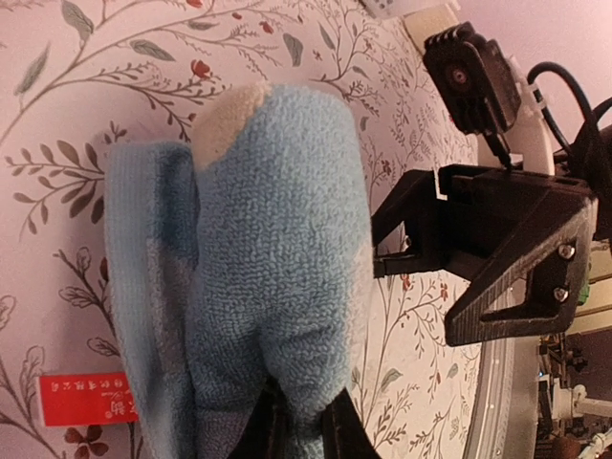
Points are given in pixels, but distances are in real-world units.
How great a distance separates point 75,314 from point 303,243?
0.075 m

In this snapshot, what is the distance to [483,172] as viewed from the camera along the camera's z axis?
0.170 m

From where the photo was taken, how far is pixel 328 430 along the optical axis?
0.063m

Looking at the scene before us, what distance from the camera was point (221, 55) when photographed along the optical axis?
0.505ft

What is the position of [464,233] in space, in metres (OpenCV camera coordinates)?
(0.098, 0.006, 0.183)

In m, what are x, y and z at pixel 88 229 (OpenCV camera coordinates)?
(-0.071, 0.001, 0.091)

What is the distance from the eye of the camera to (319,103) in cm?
8.1

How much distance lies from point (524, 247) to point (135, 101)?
0.161 metres

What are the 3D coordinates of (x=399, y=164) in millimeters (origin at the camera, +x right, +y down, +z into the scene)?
(81, -51, 266)

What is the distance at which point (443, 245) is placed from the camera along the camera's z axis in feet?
0.650

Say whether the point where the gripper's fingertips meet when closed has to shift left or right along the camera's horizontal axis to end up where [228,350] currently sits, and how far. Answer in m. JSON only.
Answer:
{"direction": "left", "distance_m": 0.019}

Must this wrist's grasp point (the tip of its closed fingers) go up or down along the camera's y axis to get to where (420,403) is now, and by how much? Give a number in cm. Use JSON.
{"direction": "down", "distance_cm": 7.6}

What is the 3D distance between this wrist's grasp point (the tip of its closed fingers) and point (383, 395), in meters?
0.106

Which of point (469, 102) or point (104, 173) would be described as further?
point (469, 102)

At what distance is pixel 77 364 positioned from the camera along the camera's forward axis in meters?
0.077

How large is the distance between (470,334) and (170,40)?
182mm

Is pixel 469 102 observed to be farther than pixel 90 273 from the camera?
Yes

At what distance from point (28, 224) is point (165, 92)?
0.079m

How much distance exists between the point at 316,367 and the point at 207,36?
0.165 metres

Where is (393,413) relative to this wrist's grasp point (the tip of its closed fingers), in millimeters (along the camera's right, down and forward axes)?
(56, 66, 81)

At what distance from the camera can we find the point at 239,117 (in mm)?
73

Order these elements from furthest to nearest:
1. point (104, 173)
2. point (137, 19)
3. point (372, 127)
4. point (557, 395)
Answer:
point (557, 395), point (372, 127), point (137, 19), point (104, 173)

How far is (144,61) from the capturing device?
12.0cm

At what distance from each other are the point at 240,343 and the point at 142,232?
1.87 inches

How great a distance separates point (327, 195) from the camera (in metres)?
0.077

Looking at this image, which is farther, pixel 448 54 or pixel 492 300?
pixel 448 54

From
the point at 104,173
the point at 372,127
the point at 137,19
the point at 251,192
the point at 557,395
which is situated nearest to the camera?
the point at 251,192
